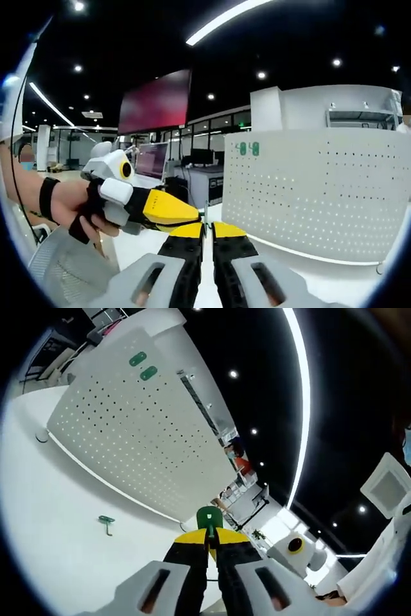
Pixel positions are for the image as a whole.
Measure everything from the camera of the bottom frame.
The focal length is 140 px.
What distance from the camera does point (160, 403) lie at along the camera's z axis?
31.2 cm

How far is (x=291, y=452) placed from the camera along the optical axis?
3026mm

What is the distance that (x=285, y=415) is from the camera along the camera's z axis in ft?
7.736

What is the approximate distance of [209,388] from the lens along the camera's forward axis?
2.802m

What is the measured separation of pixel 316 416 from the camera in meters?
1.722

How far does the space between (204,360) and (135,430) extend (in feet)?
9.992

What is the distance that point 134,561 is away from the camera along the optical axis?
0.218m

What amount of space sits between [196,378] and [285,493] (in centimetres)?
488.6

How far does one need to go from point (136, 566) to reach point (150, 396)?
1.347 ft

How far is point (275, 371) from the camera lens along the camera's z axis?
1744 millimetres

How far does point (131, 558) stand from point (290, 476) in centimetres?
444.2

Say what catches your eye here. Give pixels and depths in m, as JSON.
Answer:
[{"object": "green hook", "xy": [208, 519], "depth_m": 0.121}, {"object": "pegboard", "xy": [138, 436], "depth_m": 0.328}]

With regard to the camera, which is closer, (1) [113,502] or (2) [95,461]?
(2) [95,461]

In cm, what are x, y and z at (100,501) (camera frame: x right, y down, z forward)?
(-28.7, 9.6, 26.2)

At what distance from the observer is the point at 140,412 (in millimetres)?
298

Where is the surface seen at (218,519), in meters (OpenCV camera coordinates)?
(0.009, 0.051, 0.122)

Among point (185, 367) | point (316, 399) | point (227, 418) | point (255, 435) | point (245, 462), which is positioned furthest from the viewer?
point (245, 462)
